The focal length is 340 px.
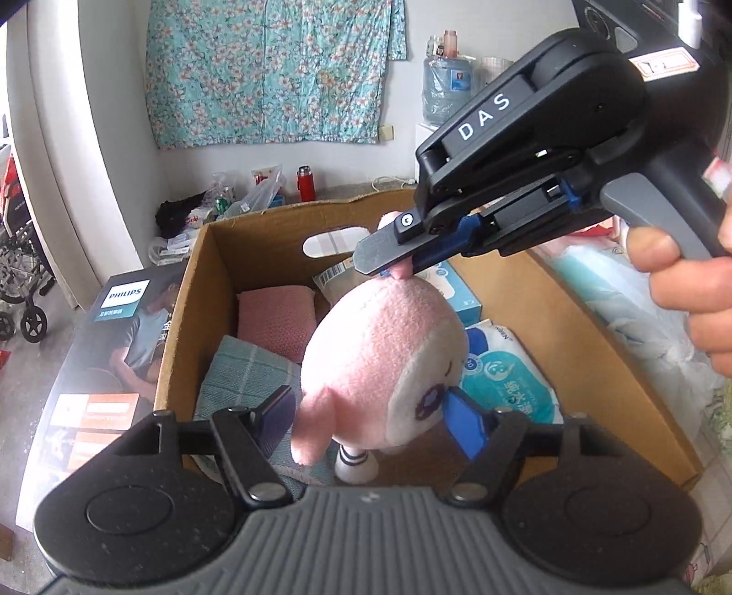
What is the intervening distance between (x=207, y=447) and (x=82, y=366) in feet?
1.678

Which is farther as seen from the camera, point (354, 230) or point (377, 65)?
point (377, 65)

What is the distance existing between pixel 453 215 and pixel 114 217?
5.229 feet

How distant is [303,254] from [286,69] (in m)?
1.655

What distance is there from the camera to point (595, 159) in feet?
0.326

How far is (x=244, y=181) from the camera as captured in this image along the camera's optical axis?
1819 millimetres

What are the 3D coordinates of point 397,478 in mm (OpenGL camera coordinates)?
(21, -114, -219)

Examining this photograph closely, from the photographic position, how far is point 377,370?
0.458 feet

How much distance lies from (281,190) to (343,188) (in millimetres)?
372

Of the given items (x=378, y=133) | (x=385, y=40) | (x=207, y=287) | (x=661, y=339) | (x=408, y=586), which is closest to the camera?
(x=408, y=586)

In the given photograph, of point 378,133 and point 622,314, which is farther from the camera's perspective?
point 378,133

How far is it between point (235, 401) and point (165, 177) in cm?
198.9

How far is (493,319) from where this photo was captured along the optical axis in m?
0.331

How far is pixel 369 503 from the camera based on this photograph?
0.058m

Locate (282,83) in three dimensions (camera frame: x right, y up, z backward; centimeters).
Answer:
(-44.9, 122.0, -149.2)

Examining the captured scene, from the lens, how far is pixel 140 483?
0.054m

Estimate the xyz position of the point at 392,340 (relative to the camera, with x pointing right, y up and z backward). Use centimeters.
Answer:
(1.0, -1.1, -14.1)

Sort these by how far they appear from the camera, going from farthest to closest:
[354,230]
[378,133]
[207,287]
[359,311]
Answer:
[378,133] → [354,230] → [207,287] → [359,311]

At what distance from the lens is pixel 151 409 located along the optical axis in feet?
1.158

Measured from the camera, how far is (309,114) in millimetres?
1649

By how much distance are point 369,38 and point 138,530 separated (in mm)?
2024

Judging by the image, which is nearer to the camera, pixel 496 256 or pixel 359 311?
pixel 359 311

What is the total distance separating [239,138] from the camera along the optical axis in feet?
5.344
